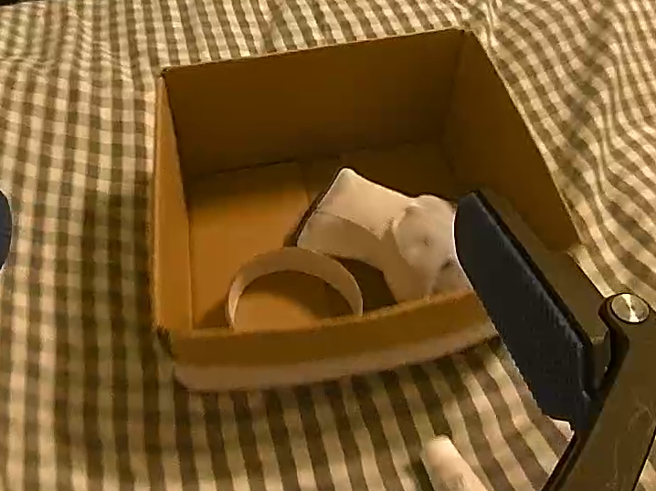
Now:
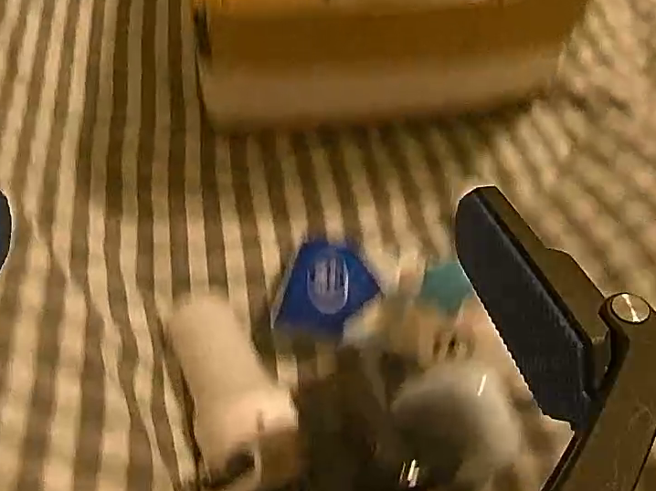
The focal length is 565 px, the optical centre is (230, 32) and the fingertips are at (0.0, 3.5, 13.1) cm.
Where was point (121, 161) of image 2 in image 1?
[97, 419]
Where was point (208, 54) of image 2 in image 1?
[174, 355]
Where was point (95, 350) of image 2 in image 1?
out of view
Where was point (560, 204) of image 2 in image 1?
[530, 450]
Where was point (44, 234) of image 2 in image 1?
out of view
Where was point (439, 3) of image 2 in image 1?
[404, 298]
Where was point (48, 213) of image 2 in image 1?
[33, 483]
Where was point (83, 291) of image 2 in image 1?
out of view
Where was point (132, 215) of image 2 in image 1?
[113, 475]
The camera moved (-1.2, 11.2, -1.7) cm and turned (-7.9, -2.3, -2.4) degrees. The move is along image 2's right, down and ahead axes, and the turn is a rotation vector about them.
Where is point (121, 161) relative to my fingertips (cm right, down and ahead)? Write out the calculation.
In image 1: (97, 419)
Lens distortion: too large to triangulate
Estimated depth: about 31.6 cm
Right of the camera: about -6.3 cm
Down from the camera: about 7.4 cm
From the fingertips = (right, down, depth) - fingertips = (-6.3, 7.4, 31.6) - (0.0, 3.5, 13.1) = (-6.3, 3.9, 18.5) cm
Between the fingers? no
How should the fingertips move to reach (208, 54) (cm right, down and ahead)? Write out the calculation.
In image 1: (174, 355)
Lens distortion: too large to triangulate
Estimated depth: about 27.7 cm
Right of the camera = (x - centre x) * depth / focal length = (208 - 230) * 27.7 / 565 = -1.1 cm
Down from the camera = (y - centre y) * depth / focal length = (54 - 32) * 27.7 / 565 = 1.1 cm
From the fingertips = (right, down, depth) - fingertips = (-1.1, 1.1, 27.7) - (0.0, 3.5, 13.1) = (-1.1, -2.4, 14.6) cm
Between the fingers? no
